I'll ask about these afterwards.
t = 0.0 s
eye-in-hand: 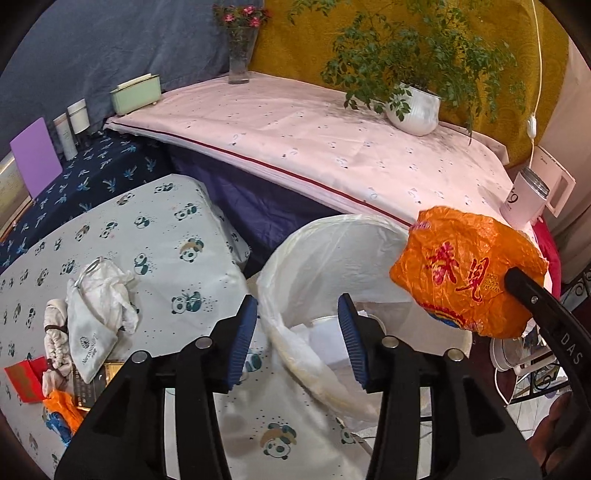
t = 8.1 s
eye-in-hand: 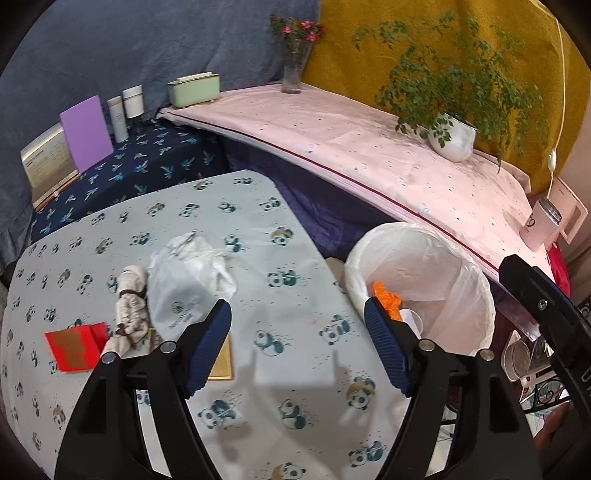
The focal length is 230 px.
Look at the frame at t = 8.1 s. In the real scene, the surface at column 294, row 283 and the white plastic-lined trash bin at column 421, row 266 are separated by 0.268 m, point to point.
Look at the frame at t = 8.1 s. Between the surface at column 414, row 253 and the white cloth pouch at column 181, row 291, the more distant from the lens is the surface at column 414, row 253.
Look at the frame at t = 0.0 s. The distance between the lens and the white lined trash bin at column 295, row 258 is 0.277 m.
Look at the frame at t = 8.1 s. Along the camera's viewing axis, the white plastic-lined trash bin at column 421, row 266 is 0.388 m out.
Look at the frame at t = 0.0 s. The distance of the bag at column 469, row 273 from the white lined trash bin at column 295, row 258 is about 0.194 m.
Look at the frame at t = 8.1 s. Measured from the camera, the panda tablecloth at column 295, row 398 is 0.181 m away.
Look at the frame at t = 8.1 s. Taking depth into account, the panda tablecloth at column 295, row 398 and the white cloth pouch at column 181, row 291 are 0.157 m apart.
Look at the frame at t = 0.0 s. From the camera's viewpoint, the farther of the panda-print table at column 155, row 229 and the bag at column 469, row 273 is the panda-print table.
